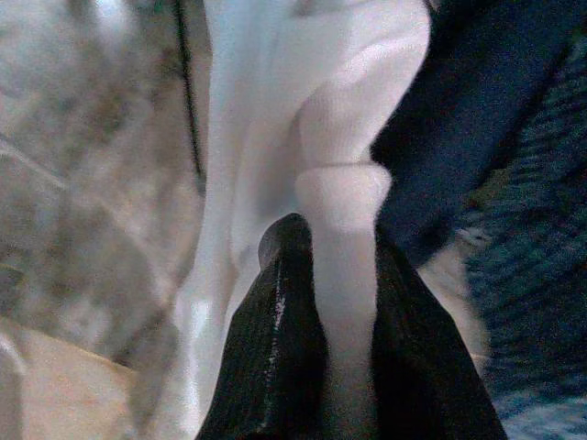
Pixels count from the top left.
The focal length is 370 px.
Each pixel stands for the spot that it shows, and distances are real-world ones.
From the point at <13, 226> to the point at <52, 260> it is 0.130 m.
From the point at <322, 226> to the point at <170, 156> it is 0.938 m.
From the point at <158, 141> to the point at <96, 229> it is 0.266 m.
